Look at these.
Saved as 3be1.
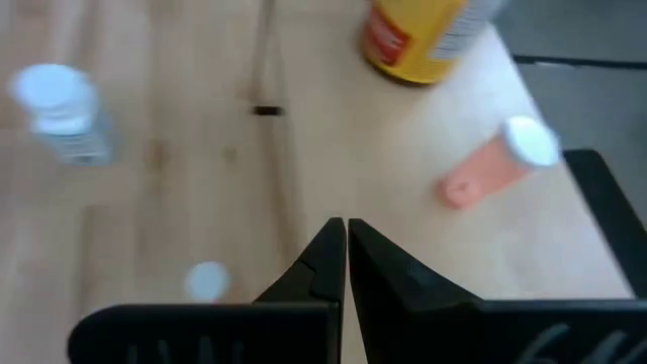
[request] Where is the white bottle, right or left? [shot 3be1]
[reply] left
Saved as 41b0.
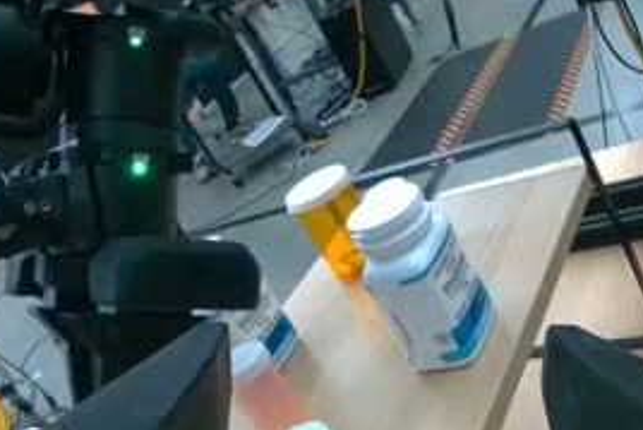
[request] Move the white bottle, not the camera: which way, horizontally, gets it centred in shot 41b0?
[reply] left
